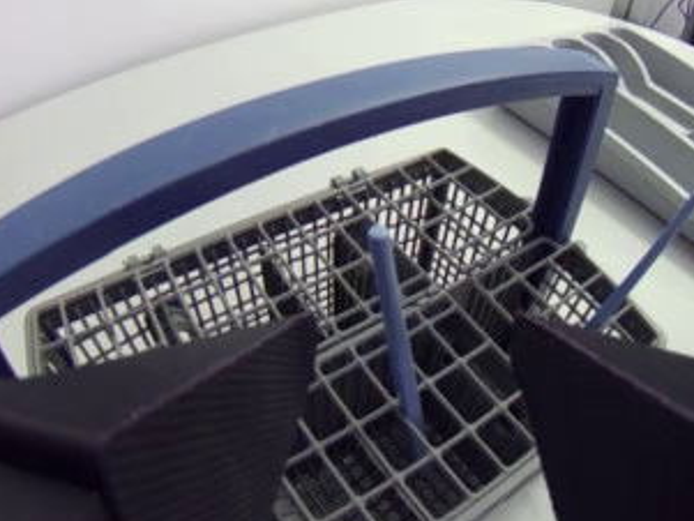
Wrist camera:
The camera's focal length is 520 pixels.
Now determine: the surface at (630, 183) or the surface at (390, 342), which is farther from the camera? the surface at (630, 183)
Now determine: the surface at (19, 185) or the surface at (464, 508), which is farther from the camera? the surface at (19, 185)
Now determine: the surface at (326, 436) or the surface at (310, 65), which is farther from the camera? the surface at (310, 65)
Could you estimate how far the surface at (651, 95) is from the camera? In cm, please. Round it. 53 cm
